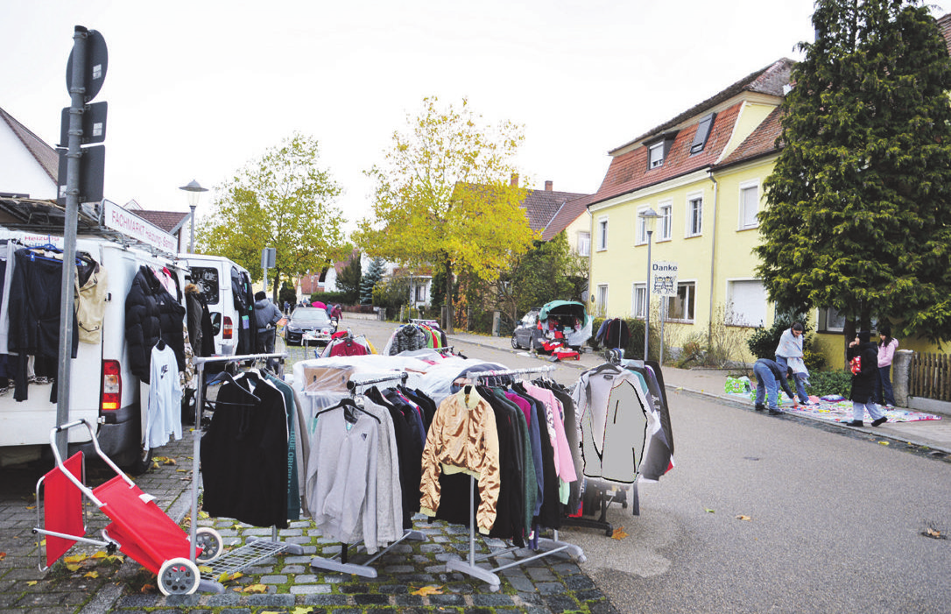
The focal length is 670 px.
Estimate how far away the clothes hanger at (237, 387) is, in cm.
446.1
